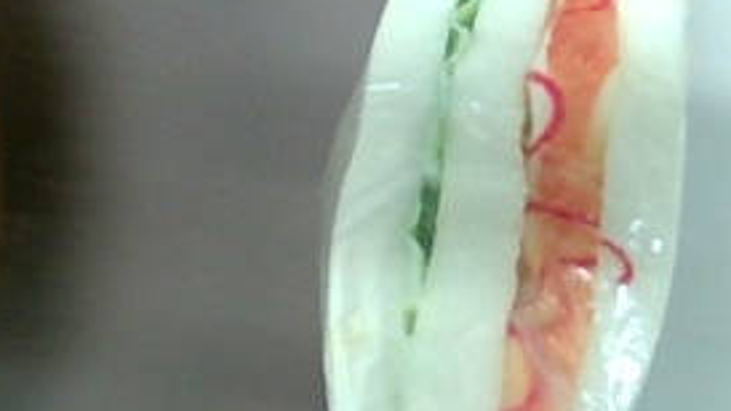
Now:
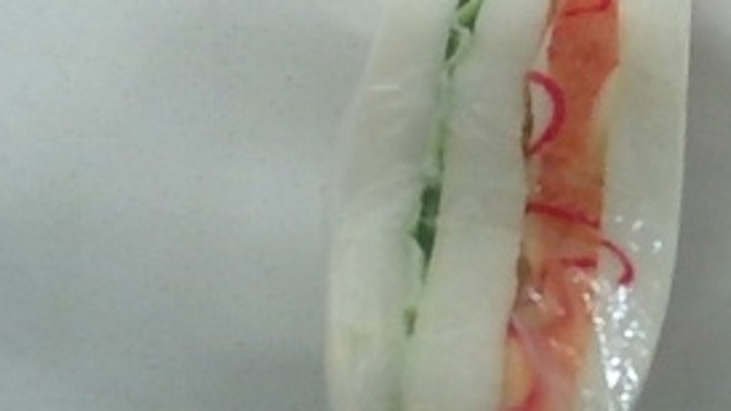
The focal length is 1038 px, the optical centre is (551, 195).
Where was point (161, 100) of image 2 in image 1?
[721, 398]
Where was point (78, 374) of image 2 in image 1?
out of view
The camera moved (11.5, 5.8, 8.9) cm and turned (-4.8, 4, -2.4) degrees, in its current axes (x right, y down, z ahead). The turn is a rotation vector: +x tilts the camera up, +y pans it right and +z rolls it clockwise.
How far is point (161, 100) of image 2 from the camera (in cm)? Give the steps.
Same point in image 1: (721, 398)
Lens distortion: small
With the camera's turn undone = (721, 398) rotated by (4.8, -4, 2.4) degrees = (639, 313)
Shift in x = 639 − 161 = 478 px
Pixels from centre = 639 − 551 = 88 px
Depth = (focal length × move right − pixels from centre × move ahead) / shift = (1038 × 11.5 − 88 × 8.9) / 478 = (11937 − 783.2) / 478 = 11153.8 / 478 = 23.3 cm
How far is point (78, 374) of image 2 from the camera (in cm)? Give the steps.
Same point in image 1: out of view, so can't triangulate
Estimated depth ≈ 25.4 cm
